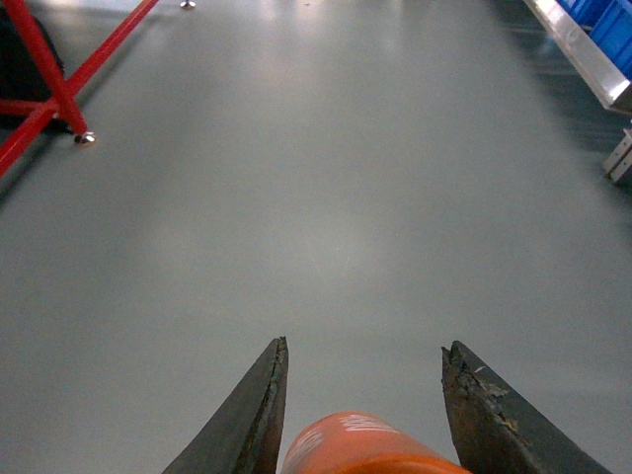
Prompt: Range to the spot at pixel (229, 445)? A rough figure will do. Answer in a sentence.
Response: Along the camera's viewing axis, the spot at pixel (229, 445) is 7 cm out.

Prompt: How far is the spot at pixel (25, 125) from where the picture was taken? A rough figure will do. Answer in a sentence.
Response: The estimated depth of the spot at pixel (25, 125) from the camera is 139 cm.

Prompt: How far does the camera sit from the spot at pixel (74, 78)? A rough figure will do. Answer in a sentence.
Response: Relative to the camera, the spot at pixel (74, 78) sits at a depth of 162 cm.

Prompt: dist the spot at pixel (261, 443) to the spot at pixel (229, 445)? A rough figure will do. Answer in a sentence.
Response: The straight-line distance between the spot at pixel (261, 443) and the spot at pixel (229, 445) is 1 cm.

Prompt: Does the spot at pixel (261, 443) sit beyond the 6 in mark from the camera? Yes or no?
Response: no

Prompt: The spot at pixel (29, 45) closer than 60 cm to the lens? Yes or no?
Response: no

